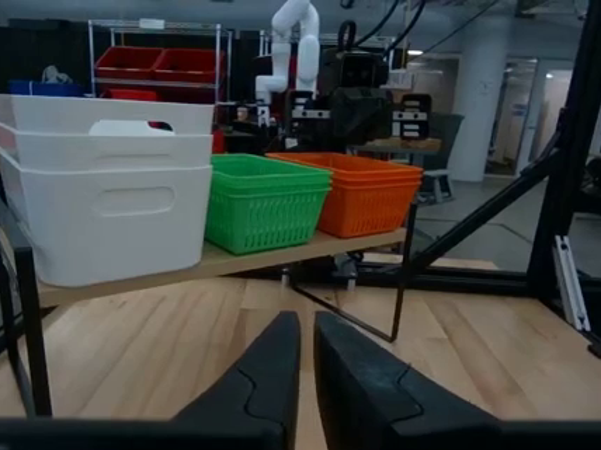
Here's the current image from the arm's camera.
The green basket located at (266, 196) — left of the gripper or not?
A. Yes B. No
A. Yes
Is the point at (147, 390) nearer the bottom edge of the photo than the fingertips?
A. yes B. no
A. yes
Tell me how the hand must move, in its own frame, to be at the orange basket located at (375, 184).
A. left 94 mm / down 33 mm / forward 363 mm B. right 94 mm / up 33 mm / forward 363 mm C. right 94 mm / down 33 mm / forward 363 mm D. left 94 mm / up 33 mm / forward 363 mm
C. right 94 mm / down 33 mm / forward 363 mm
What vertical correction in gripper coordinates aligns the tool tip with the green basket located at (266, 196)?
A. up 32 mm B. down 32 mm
B. down 32 mm
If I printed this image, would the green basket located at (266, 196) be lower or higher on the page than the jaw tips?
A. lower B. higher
B. higher
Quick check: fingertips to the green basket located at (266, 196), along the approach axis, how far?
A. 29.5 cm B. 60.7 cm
A. 29.5 cm
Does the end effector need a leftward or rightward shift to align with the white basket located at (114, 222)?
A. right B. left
B. left
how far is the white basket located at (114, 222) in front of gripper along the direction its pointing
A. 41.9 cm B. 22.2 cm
B. 22.2 cm
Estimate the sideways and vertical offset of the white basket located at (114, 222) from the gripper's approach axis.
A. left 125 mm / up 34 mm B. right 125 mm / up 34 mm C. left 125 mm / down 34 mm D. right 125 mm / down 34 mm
C. left 125 mm / down 34 mm
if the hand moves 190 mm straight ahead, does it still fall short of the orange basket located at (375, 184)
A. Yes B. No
A. Yes
